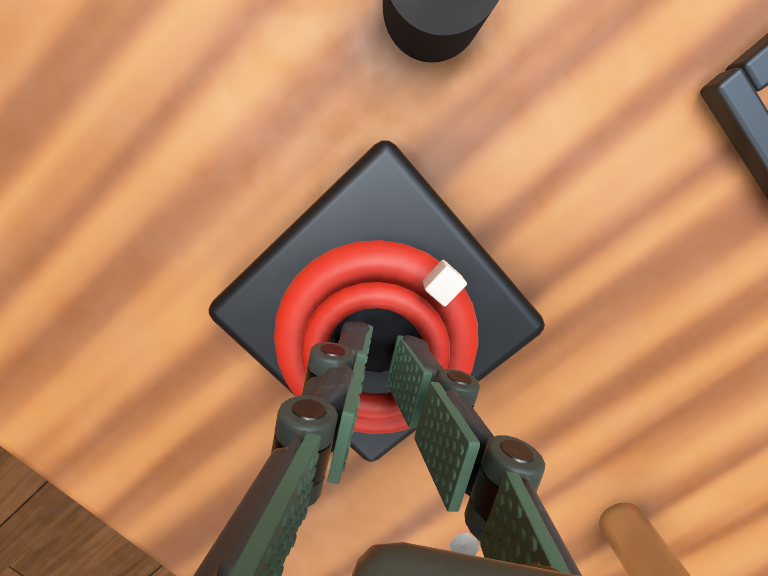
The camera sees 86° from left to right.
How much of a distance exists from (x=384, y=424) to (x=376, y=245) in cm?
8.9

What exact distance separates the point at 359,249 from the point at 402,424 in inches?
3.51

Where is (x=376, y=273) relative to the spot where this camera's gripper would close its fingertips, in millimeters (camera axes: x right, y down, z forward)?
(-8, -43, 13)

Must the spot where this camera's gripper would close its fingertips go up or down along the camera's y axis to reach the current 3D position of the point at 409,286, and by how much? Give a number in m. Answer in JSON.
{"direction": "up", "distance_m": 0.037}

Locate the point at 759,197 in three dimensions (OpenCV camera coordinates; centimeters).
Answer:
(21.6, -5.2, 23.6)

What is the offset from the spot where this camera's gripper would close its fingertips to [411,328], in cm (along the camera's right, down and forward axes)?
(1.0, -1.5, 4.1)

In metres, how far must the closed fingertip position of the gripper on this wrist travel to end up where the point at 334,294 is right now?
0.04

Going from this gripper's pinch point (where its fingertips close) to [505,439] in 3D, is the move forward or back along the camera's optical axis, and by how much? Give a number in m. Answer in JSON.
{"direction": "back", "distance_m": 0.052}

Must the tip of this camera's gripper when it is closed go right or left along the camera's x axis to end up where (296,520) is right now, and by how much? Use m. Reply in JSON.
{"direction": "left", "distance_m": 0.024}

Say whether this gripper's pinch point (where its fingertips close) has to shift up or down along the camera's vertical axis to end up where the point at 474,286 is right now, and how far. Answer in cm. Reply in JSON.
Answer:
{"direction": "up", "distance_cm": 3.7}

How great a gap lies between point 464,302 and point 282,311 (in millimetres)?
84

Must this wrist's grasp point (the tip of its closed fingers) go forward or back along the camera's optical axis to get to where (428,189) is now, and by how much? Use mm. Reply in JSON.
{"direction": "forward", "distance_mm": 41}

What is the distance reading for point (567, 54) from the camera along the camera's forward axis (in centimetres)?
21.6

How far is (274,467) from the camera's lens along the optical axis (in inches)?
3.75

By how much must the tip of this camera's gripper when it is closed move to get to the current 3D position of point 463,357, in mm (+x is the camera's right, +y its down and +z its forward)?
(33, -4, 24)

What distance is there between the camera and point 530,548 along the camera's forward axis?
0.282ft

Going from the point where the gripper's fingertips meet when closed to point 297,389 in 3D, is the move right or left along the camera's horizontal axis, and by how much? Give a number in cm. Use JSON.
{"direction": "left", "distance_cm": 4.6}

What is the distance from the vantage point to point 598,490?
29.1 centimetres

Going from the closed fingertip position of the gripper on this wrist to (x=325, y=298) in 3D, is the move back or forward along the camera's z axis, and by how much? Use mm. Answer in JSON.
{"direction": "forward", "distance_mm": 19}

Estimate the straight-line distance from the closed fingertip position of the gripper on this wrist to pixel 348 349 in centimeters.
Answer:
2.8
